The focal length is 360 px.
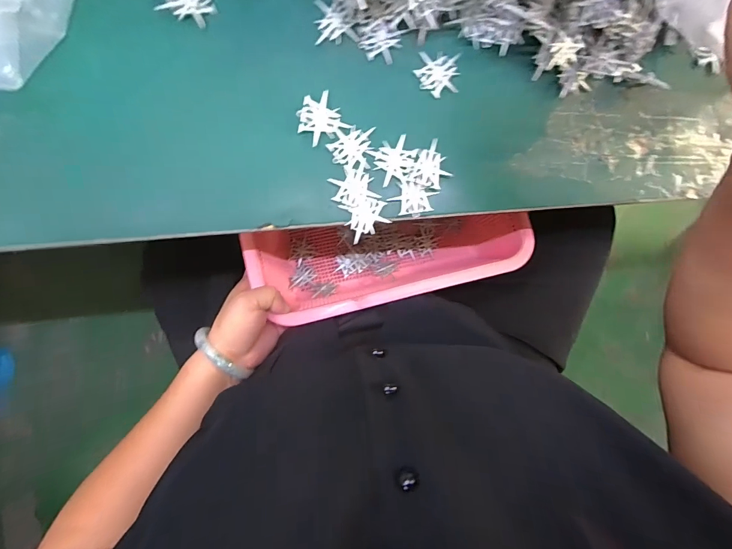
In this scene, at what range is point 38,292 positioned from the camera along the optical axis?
0.874 metres

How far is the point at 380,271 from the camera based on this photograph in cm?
43.4

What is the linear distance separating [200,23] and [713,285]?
0.402 metres

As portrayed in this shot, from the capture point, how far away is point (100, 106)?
0.290m

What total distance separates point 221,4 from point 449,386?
329mm

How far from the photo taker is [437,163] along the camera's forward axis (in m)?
0.296

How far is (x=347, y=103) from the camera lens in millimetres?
291

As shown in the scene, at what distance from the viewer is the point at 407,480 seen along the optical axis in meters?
0.173

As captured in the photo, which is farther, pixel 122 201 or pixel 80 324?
pixel 80 324

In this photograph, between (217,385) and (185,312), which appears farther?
(185,312)

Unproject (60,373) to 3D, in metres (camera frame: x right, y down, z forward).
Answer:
(-0.796, 0.258, 0.937)

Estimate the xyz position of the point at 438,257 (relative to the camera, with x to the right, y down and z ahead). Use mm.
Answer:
(95, -22, 468)

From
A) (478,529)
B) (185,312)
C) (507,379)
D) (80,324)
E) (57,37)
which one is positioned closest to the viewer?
(478,529)

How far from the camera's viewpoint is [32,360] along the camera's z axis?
36.50 inches

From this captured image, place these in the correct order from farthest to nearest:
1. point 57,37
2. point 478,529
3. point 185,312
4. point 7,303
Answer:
point 7,303
point 185,312
point 57,37
point 478,529

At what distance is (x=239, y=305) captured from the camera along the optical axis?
32.5 cm

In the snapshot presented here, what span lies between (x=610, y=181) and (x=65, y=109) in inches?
18.04

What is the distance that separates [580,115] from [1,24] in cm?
44.4

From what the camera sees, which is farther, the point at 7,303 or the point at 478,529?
the point at 7,303

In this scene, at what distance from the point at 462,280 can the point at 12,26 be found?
416mm

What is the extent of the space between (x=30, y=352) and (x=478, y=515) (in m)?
1.180

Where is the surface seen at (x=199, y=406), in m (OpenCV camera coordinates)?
(-0.145, 0.115, 0.313)

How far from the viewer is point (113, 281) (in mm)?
968
